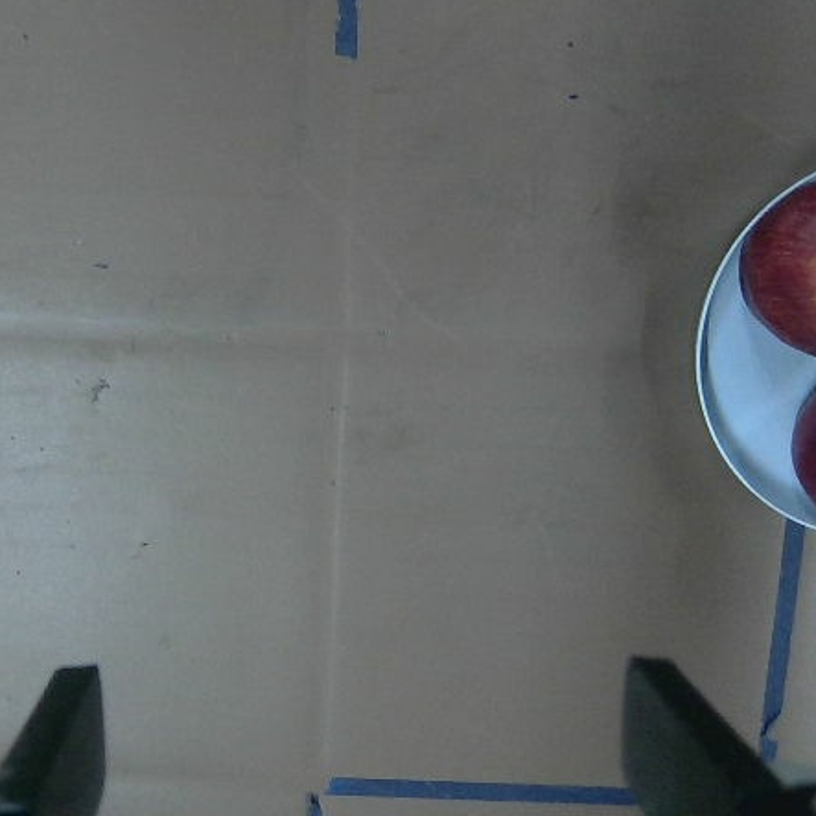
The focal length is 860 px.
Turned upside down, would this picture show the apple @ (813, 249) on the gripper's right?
No.
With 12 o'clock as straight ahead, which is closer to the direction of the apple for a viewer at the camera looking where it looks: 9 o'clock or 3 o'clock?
3 o'clock.
